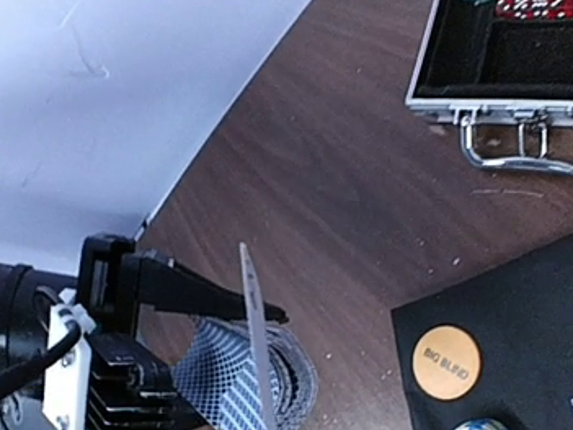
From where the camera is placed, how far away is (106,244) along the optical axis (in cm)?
23.8

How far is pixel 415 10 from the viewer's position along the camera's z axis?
20.02 inches

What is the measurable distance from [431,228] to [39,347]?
0.291 metres

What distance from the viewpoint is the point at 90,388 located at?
16.4 centimetres

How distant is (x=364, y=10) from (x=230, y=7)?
184mm

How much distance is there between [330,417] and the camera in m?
0.406

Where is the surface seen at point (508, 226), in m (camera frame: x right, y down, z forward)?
(0.156, 0.007, 0.369)

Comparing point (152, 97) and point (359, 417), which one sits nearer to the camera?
point (359, 417)

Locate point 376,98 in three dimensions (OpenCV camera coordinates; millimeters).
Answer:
(83, -107, 501)

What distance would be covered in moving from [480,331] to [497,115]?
0.523ft

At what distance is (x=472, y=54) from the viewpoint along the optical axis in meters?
0.431

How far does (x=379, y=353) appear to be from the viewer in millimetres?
400

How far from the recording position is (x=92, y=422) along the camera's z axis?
16.4 cm

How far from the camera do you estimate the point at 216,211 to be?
597 mm

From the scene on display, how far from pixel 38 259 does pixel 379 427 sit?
0.548 m

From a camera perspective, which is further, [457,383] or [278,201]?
[278,201]

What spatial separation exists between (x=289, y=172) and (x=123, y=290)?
0.323 metres

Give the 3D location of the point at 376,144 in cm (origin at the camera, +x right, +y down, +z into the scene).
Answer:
(7.8, -6.2, 48.0)

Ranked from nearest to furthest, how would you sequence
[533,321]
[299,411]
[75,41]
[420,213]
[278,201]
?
[299,411]
[533,321]
[420,213]
[278,201]
[75,41]

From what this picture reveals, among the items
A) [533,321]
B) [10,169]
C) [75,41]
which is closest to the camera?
[533,321]

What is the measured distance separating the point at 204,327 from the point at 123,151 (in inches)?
19.40

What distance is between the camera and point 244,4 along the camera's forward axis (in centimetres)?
66.0

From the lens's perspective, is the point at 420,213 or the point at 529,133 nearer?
the point at 529,133
